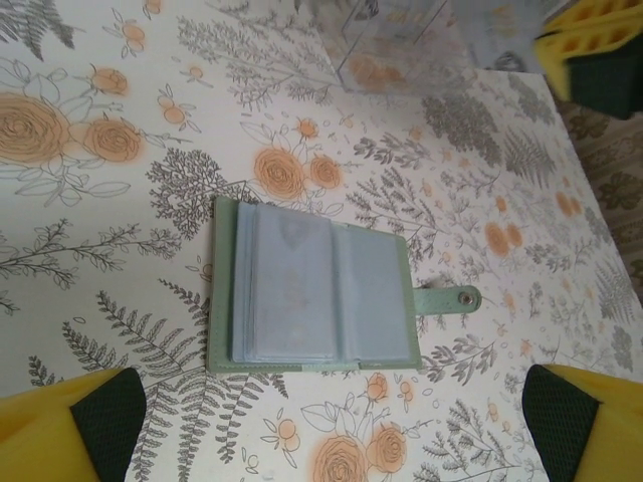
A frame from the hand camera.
From the lens, the surface at (87, 131) is about 21 cm away.
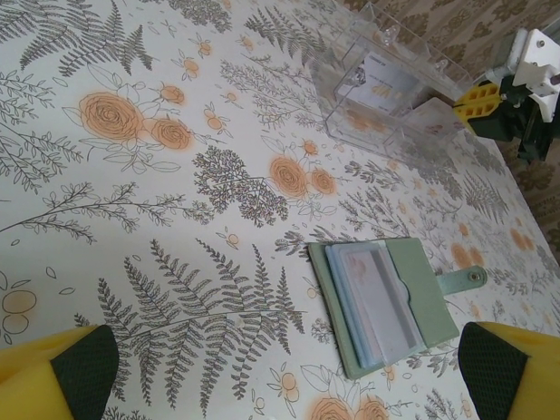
From the lens, the surface at (27, 74) is about 22 cm away.
